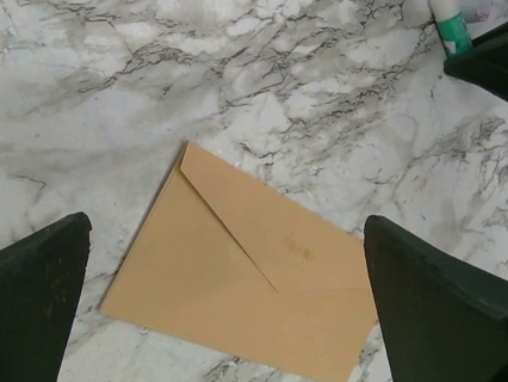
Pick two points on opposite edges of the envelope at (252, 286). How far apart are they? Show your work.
True size ≈ 11.0 cm
Edge pixels: (219, 350), (296, 204)
Apparent size = √((296 − 219)² + (350 − 204)²) = 165 px
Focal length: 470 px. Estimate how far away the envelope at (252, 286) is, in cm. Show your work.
Distance from the camera = focal length × true size / apparent size = 470 × 11.0 / 165 = 31.3 cm
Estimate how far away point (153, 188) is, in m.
0.271
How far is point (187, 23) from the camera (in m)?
0.269
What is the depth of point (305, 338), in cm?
34.6
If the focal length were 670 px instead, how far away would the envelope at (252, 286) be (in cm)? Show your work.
Distance from the camera = focal length × true size / apparent size = 670 × 11.0 / 165 = 44.7 cm
